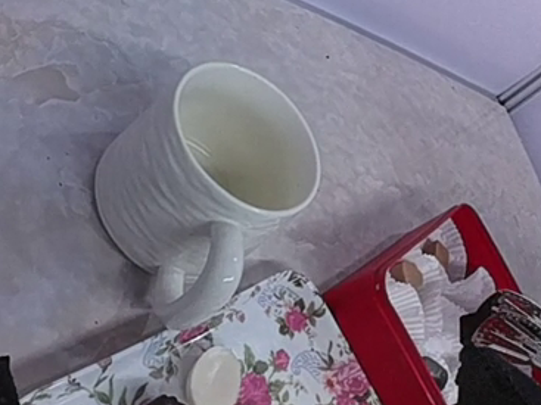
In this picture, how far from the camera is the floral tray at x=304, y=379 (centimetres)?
29.0
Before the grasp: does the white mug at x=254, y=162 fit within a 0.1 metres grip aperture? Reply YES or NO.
YES.
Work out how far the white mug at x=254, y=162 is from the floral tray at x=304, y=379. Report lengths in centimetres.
13.6
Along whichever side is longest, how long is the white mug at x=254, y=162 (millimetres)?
121
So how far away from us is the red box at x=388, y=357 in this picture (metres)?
0.288
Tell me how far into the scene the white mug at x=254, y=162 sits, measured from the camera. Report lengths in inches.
11.8
